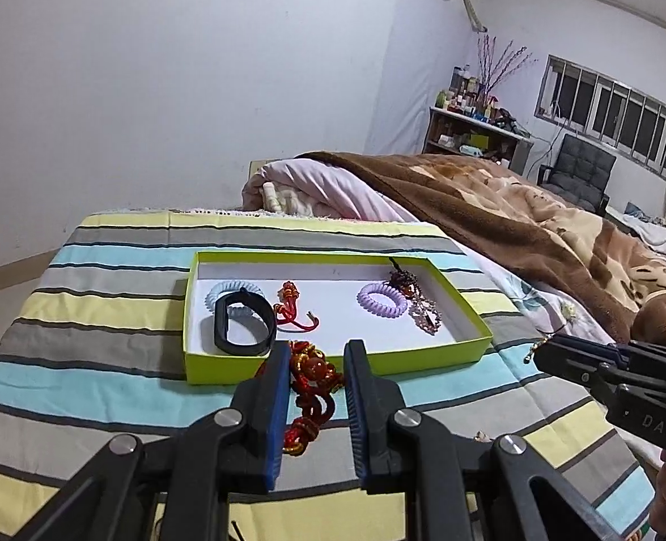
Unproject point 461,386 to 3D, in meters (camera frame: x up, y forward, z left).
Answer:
(-0.107, 0.295, -0.120)

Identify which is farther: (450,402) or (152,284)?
(152,284)

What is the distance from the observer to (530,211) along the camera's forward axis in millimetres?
1086

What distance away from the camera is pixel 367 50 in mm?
1602

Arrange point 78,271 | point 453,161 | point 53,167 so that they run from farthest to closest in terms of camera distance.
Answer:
1. point 453,161
2. point 53,167
3. point 78,271

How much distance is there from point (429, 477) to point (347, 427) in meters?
0.199

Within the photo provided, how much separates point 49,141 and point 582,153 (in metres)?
2.921

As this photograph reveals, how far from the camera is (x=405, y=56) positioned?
1.829m

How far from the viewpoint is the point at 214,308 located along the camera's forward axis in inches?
12.34

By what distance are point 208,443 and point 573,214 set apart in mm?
1255

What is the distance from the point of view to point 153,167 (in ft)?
3.829

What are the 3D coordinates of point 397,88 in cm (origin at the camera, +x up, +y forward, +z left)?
(112.3, 192.1, -40.8)

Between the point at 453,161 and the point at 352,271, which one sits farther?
the point at 453,161

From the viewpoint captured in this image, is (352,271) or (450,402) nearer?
(450,402)

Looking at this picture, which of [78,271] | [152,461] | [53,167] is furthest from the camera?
[53,167]

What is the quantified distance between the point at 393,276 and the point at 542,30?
277.6 centimetres

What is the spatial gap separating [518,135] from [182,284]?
2.322 m

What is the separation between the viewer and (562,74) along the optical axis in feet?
6.161

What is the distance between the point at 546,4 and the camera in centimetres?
169.6

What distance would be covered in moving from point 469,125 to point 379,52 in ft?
3.349

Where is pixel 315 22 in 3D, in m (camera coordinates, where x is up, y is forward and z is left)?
(1.138, 1.304, 0.064)

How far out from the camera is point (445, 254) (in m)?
0.517

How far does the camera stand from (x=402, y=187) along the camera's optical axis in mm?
787
